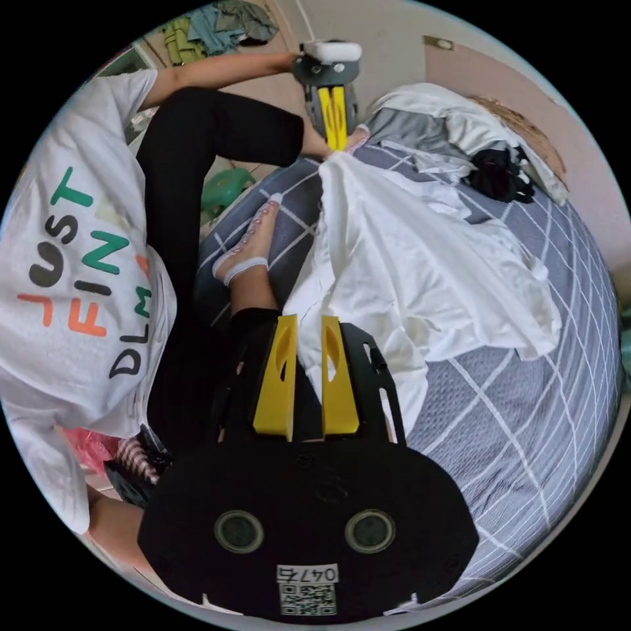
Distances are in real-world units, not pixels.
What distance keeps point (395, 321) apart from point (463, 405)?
210 mm

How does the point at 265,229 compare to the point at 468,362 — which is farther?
the point at 265,229

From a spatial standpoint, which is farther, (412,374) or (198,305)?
(198,305)

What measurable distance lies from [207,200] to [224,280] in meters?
0.92

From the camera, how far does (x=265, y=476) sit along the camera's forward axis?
0.04 meters

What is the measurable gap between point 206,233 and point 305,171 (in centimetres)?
35.3

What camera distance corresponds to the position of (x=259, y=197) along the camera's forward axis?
44.6cm

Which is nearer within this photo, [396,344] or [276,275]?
[396,344]

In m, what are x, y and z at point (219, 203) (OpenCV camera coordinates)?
(-0.565, -0.665, 0.849)

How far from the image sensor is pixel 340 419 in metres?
0.06

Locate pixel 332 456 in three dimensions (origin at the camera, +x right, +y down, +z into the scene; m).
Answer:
(0.005, 0.041, 0.046)

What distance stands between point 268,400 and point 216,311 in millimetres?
402

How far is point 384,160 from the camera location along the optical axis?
39.1cm

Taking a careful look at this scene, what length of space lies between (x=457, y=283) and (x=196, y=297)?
58.4 centimetres

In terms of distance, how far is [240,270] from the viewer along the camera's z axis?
13.54 inches

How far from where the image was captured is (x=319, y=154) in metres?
0.39

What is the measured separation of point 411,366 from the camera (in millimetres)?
243

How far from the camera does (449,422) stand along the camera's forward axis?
247mm

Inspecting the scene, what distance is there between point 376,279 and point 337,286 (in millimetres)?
65

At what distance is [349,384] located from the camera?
7.4 cm

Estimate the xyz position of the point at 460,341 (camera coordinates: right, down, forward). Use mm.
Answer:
(254, 40, 266)
